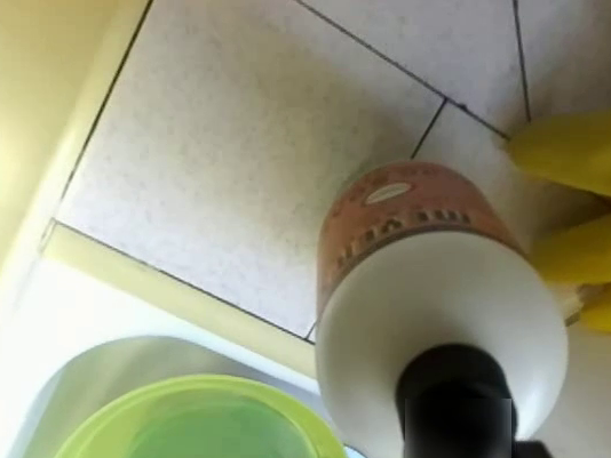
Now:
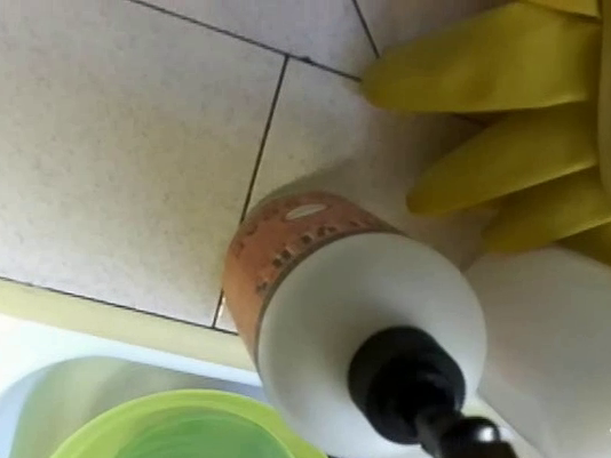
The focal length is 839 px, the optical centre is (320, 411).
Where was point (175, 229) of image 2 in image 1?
[297, 239]
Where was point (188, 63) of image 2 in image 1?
[352, 85]
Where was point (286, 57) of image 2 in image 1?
[445, 100]
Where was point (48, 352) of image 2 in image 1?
[135, 326]
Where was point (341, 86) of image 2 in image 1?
[488, 139]
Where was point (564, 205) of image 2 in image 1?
out of view
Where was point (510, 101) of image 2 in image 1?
out of view
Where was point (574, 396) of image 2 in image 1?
out of view
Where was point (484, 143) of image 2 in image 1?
out of view
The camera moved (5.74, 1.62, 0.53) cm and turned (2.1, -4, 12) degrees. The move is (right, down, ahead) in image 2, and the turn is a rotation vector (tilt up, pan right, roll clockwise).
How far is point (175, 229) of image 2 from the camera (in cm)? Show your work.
Same point in image 1: (297, 239)
Lens distortion: small
Without the rotation = (297, 239) rotated by (-2.1, 4, -12) degrees = (323, 273)
Disparity in x = 323 - 175 = 148 px
Pixels from centre = 323 - 320 = 3 px
Depth = (focal length * move right - pixels from centre * move ahead) / disparity = (839 * 5.74 - 3 * 0.53) / 148 = (4815.86 - 1.59) / 148 = 4814.27 / 148 = 32.5 cm
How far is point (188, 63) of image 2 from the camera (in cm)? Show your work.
Same point in image 1: (352, 85)
Lens distortion: small
Without the rotation = (352, 85) rotated by (-2.1, 4, -12) degrees = (345, 113)
Disparity in x = 345 - 188 = 157 px
Pixels from centre = 345 - 320 = 25 px
Depth = (focal length * move right - pixels from centre * move ahead) / disparity = (839 * 5.74 - 25 * 0.53) / 157 = (4815.86 - 13.25) / 157 = 4802.61 / 157 = 30.6 cm
